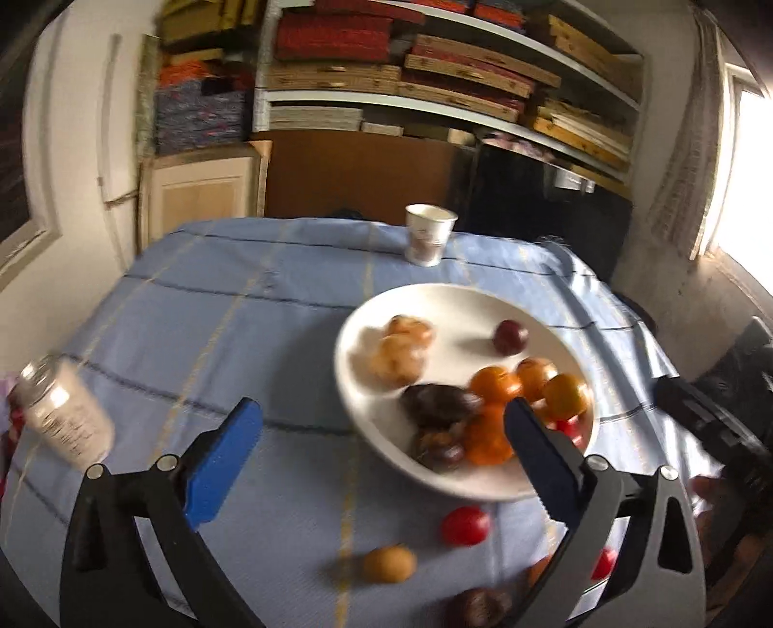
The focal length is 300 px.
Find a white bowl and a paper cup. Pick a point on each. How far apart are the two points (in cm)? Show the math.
White bowl: at (483, 478), depth ≈ 18.8 cm
Paper cup: at (428, 235), depth ≈ 43.0 cm
Difference across the image ≈ 24.4 cm
Depth difference = 43.0 - 18.8 = 24.2 cm
Straight-line distance = √(difference across the image² + depth difference²) = √(24.4² + 24.2²) = 34.4 cm
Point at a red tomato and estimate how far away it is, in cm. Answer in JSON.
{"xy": [465, 525], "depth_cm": 14.8}
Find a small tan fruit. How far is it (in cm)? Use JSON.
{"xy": [389, 563], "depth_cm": 12.8}
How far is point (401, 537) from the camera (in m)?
0.16
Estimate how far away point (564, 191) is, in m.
1.08
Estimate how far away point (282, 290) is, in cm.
36.3
